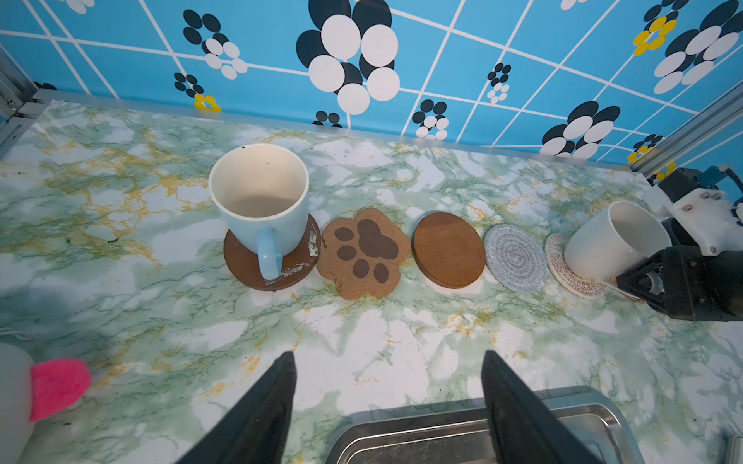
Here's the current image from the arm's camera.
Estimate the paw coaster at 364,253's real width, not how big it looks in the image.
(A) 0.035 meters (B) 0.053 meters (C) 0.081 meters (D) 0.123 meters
D
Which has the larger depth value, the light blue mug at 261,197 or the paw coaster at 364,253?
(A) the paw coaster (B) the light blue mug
A
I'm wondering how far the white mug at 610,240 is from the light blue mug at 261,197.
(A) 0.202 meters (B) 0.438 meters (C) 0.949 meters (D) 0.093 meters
B
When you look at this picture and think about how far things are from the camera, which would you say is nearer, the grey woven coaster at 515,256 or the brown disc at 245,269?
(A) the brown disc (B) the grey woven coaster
A
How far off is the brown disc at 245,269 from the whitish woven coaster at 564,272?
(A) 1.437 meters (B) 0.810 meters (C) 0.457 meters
C
